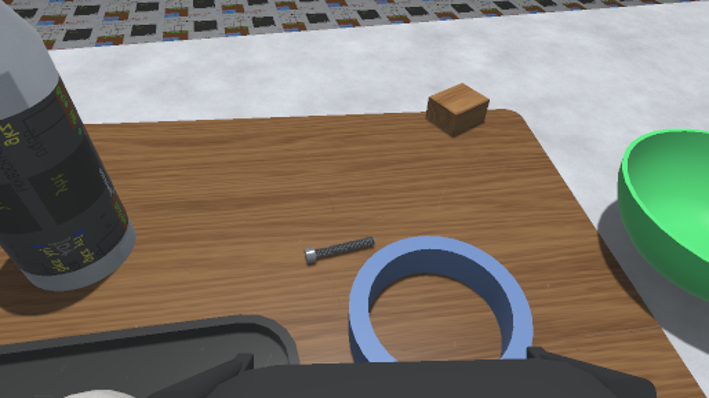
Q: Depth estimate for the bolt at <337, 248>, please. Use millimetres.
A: 280 millimeters
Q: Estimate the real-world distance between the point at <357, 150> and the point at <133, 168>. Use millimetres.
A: 169 millimeters
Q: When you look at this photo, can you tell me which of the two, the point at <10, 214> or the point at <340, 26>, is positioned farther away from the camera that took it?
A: The point at <340, 26>
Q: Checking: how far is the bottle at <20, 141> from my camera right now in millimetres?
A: 198 millimeters
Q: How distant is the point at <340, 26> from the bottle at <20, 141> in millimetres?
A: 2639 millimeters
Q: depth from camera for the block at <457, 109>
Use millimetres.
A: 361 millimeters
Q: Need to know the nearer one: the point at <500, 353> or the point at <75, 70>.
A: The point at <500, 353>
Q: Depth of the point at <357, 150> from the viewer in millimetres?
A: 358 millimeters
